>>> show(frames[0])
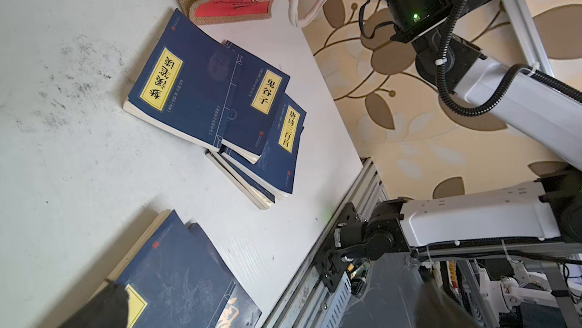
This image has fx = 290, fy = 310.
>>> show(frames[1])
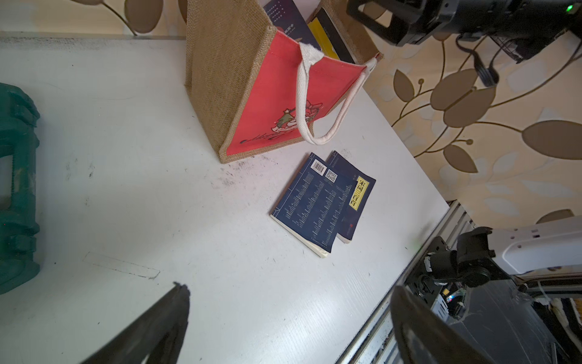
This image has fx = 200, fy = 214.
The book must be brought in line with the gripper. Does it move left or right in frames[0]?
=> right
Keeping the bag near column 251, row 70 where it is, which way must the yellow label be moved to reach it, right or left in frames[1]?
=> left
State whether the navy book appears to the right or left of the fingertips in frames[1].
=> right
